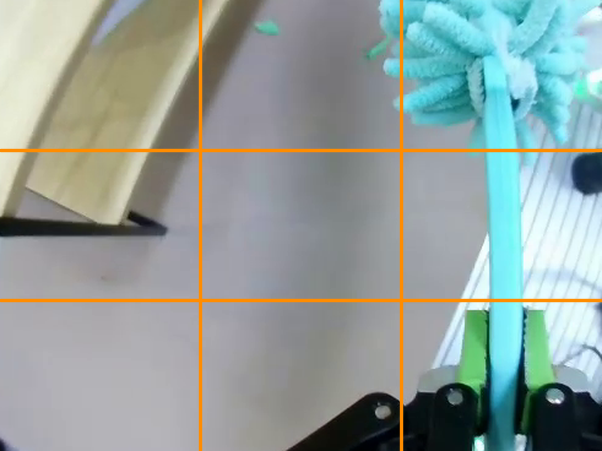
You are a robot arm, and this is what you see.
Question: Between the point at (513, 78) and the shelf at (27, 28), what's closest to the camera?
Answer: the point at (513, 78)

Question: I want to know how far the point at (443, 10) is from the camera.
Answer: 13 cm

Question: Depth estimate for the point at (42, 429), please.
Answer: 44 cm

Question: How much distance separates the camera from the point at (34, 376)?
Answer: 44 cm

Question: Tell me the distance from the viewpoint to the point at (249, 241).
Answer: 53 cm

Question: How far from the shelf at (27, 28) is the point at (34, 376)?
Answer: 42 cm

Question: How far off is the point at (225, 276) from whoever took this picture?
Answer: 52 cm

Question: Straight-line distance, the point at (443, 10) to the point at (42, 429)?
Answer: 57 cm

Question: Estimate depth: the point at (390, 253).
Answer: 58 cm

